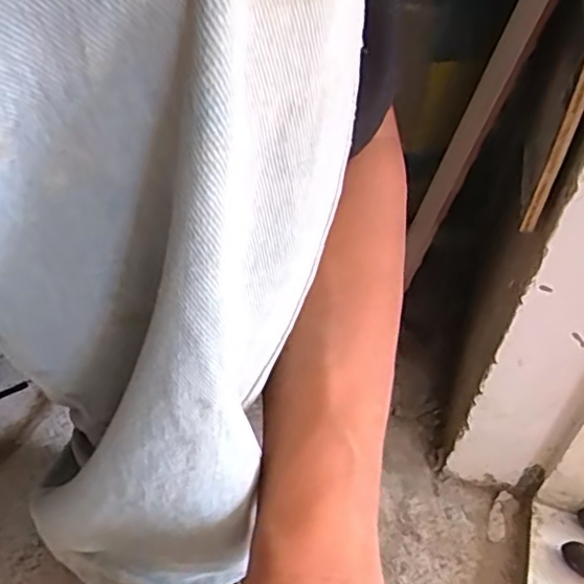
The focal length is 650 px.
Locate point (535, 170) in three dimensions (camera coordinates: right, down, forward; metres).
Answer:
(0.143, -0.071, 0.387)

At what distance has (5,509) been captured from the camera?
0.47 meters

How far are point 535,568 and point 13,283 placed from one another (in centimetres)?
41.3

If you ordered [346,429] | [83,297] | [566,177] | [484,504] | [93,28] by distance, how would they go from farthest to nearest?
1. [484,504]
2. [566,177]
3. [346,429]
4. [83,297]
5. [93,28]

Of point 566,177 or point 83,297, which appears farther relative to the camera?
point 566,177

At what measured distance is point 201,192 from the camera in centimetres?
13.5

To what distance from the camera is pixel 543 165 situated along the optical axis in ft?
1.19

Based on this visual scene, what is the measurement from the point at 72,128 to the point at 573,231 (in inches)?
11.39

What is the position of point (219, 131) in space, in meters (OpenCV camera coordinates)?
(-0.014, -0.030, 0.127)

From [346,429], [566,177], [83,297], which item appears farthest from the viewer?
[566,177]

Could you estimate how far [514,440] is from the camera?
467 mm

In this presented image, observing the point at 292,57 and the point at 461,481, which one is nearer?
the point at 292,57

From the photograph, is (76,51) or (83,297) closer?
(76,51)

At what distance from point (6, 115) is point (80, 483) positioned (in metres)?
0.15

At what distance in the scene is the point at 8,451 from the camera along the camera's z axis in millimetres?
510

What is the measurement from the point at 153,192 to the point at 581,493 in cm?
43.1

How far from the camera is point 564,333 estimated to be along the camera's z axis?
0.40m

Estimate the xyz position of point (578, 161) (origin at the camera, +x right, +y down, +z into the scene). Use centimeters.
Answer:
(14.8, -6.7, 33.9)

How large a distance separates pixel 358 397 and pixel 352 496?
4.2cm

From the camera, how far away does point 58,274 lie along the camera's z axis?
17.6 centimetres

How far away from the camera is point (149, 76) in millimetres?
129

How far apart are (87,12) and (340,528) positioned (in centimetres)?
18.5

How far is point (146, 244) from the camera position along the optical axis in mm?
170
